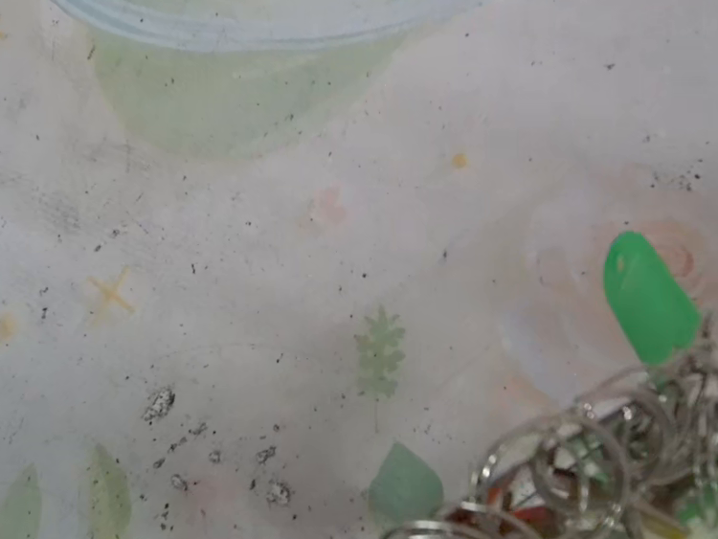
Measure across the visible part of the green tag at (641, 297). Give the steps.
Physical size: about 2.5 cm
Endpoints: (614, 314), (674, 278)
Apparent size = sqrt((674 - 614)^2 + (314 - 278)^2) = 70 px
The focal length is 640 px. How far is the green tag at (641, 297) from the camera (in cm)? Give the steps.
Distance from the camera = focal length * physical size / apparent size = 640 * 2.5 / 70 = 22.9 cm
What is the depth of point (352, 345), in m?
0.273
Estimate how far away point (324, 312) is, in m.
0.280
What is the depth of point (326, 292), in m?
0.282
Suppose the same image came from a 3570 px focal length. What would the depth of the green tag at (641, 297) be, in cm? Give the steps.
Distance from the camera = focal length * physical size / apparent size = 3570 * 2.5 / 70 = 127.5 cm
